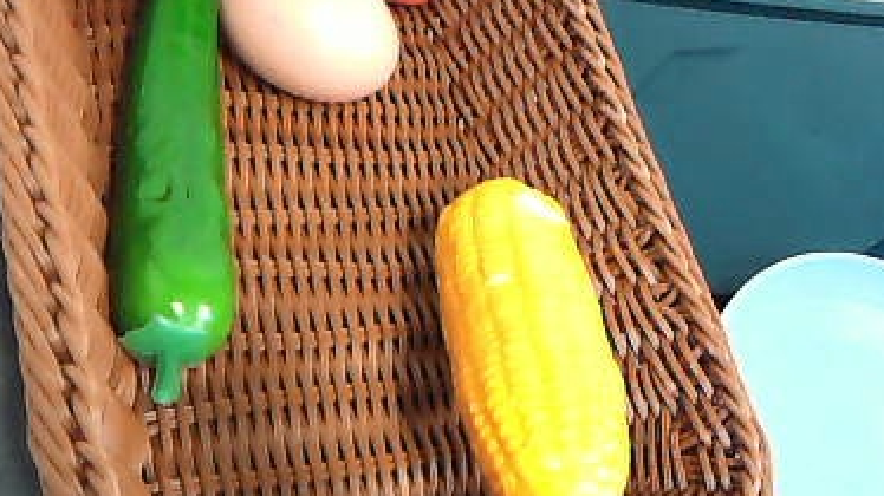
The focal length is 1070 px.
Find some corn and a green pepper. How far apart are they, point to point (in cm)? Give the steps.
Corn: at (540, 386), depth ≈ 27.5 cm
Green pepper: at (171, 227), depth ≈ 28.5 cm
Difference across the image ≈ 10.6 cm
Depth difference = 28.5 - 27.5 = 1.0 cm
Straight-line distance = √(difference across the image² + depth difference²) = √(10.6² + 1.0²) = 10.6 cm
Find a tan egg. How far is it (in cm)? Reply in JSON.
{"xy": [303, 20], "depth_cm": 33.3}
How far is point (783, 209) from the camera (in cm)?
47.0
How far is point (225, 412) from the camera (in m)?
0.305
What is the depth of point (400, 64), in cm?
39.3
